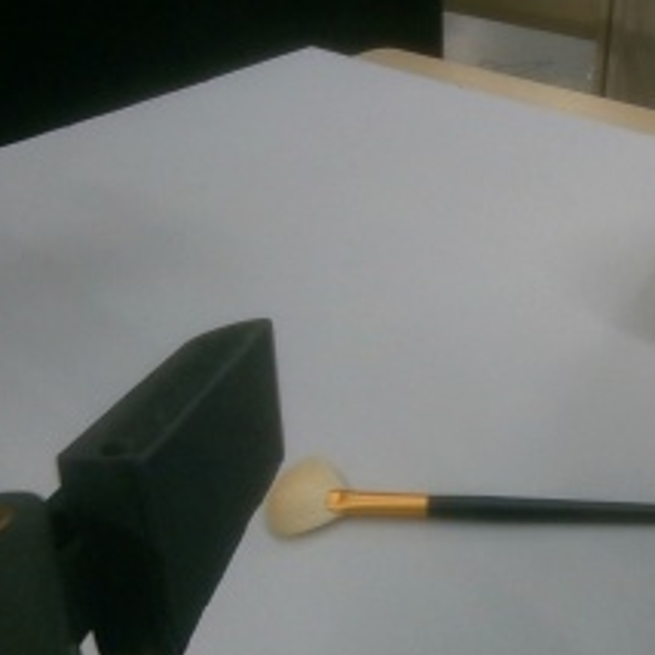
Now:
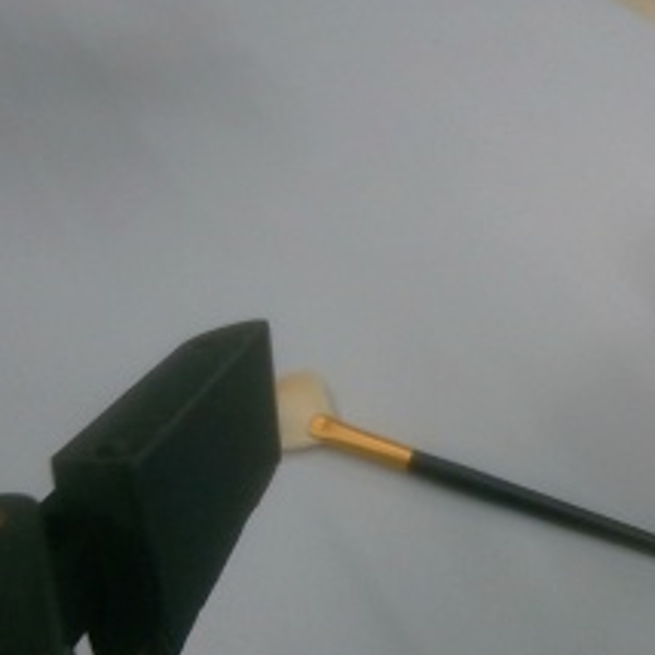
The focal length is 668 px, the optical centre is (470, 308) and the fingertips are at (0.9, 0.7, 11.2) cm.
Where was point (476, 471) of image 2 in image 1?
[490, 497]
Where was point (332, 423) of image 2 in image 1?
[346, 494]
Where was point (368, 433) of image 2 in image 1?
[382, 492]
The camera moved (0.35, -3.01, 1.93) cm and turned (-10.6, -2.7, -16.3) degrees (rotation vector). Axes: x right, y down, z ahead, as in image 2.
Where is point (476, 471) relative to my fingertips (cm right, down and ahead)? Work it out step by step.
In image 1: (490, 497)
Lens distortion: small
Without the rotation = (490, 497) rotated by (10.6, 2.7, 16.3) degrees = (485, 373)
Disparity in y = 373 − 471 = -98 px
Pixels from centre = 373 − 308 = 65 px
Depth = (focal length × move down − pixels from centre × move ahead) ÷ disparity = (668 × (-3.01) − 65 × 1.93) ÷ (-98) = (-2010.68 − 125.45) ÷ (-98) = -2136.13 ÷ (-98) = 21.8 cm
Right of the camera = (x − centre x) × depth ÷ focal length = (476 − 470) × 21.8 ÷ 668 = 0.2 cm
Down from the camera = (y − centre y) × depth ÷ focal length = (471 − 308) × 21.8 ÷ 668 = 5.3 cm
Offset = (right, down, depth) − fingertips = (0.2, 5.3, 21.8) − (0.9, 0.7, 11.2) = (-0.7, 4.6, 10.6) cm
Would the fingertips close on that exact spot? no
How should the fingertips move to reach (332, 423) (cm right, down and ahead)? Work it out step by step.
In image 1: (346, 494)
Lens distortion: small
Without the rotation = (346, 494) rotated by (10.6, 2.7, 16.3) degrees = (353, 331)
Disparity in y = 331 − 423 = -92 px
Pixels from centre = 331 − 308 = 23 px
Depth = (focal length × move down − pixels from centre × move ahead) ÷ disparity = (668 × (-3.01) − 23 × 1.93) ÷ (-92) = (-2010.68 − 44.39) ÷ (-92) = -2055.07 ÷ (-92) = 22.3 cm
Right of the camera = (x − centre x) × depth ÷ focal length = (332 − 470) × 22.3 ÷ 668 = -4.6 cm
Down from the camera = (y − centre y) × depth ÷ focal length = (423 − 308) × 22.3 ÷ 668 = 3.8 cm
Offset = (right, down, depth) − fingertips = (-4.6, 3.8, 22.3) − (0.9, 0.7, 11.2) = (-5.5, 3.1, 11.1) cm
Would the fingertips close on that exact spot? no
